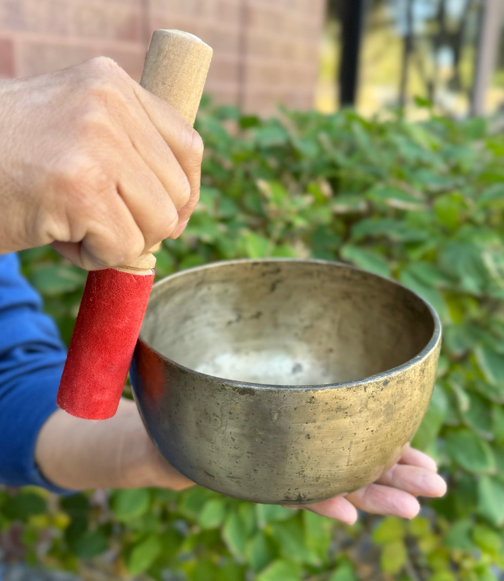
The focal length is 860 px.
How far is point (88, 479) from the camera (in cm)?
60.5
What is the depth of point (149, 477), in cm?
57.9
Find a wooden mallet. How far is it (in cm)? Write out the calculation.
Position in the image: (133, 280)
Opposite edges: (83, 416), (185, 33)
Size in pixels = sqrt((185 - 83)**2 + (416 - 33)**2) = 396 px
Real size ~ 19.9 cm
Depth = focal length * real size / size in pixels = 860 * 19.9 / 396 = 43.2 cm
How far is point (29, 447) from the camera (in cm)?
62.1
